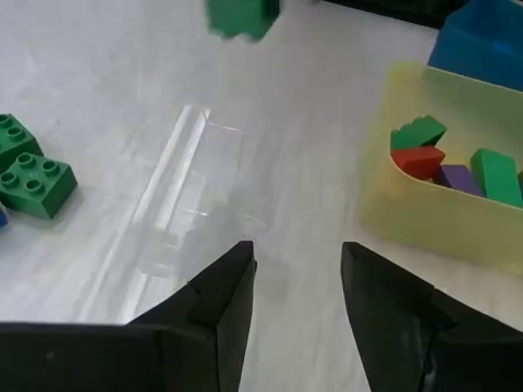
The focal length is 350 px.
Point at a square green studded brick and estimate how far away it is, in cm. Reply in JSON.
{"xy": [33, 188], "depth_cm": 21.0}
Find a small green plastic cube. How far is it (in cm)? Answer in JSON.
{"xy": [493, 167], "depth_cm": 28.3}
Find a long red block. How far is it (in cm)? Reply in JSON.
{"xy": [418, 161], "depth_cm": 25.1}
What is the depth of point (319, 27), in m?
0.419
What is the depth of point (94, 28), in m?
0.352
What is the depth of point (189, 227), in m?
0.235
